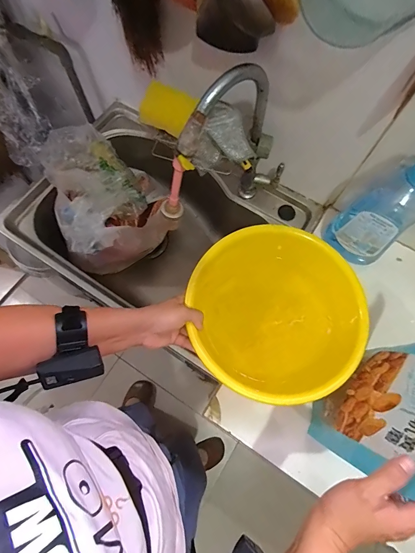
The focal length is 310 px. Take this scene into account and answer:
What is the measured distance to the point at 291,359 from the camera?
1.807ft

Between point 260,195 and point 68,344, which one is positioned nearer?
point 68,344

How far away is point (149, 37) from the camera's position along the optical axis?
507 mm

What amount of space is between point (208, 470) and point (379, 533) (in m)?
1.047

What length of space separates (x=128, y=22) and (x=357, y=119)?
1.271ft

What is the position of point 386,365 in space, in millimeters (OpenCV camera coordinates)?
(258, 128, 447)

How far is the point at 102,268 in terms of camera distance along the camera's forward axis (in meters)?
0.766

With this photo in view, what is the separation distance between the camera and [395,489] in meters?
0.289

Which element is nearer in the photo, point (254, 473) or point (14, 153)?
point (14, 153)

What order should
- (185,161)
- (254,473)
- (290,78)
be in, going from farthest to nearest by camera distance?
(254,473) > (290,78) > (185,161)

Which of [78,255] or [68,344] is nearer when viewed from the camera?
[68,344]

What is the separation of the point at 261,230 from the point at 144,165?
0.541m

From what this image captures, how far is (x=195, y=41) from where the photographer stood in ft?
1.729

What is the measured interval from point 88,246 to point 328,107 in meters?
0.473

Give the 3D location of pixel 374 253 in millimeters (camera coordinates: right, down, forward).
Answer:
(304, -42, 566)

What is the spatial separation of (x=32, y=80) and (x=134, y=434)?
778 millimetres

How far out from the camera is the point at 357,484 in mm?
302

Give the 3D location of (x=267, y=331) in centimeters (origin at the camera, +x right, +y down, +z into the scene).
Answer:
(10.9, 10.0, 56.4)

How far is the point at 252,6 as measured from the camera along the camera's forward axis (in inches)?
13.61

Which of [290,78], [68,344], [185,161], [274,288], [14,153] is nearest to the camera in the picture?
[68,344]

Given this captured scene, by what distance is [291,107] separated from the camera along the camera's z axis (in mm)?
514

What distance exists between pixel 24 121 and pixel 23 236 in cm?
35.6

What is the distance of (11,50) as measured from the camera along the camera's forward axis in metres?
0.723
